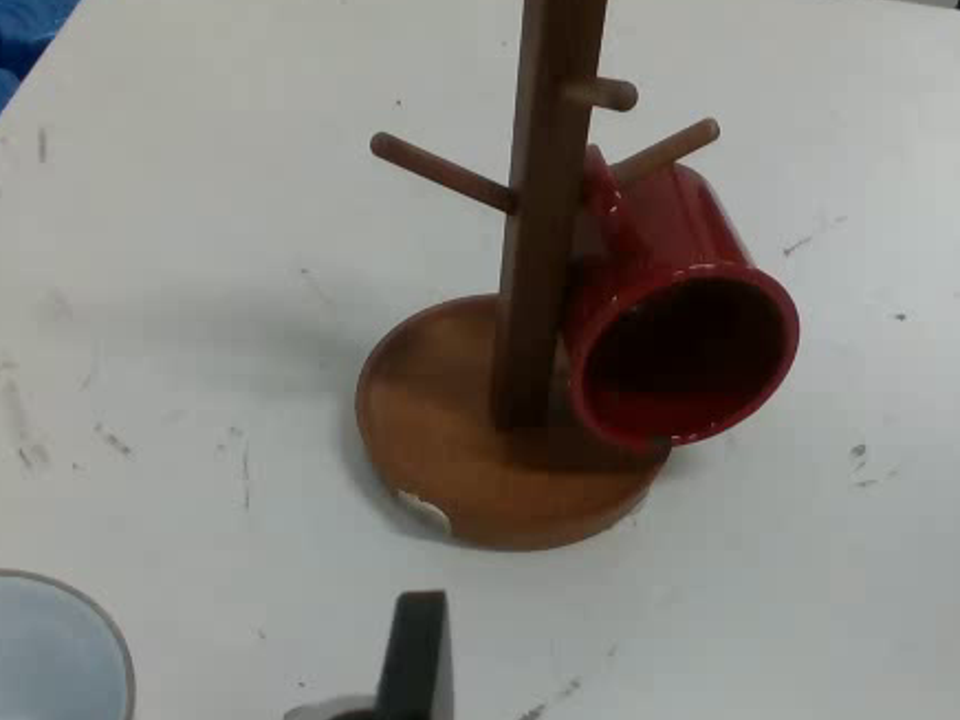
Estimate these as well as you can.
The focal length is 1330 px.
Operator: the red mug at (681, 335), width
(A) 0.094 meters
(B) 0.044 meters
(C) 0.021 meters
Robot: (A) 0.094 meters
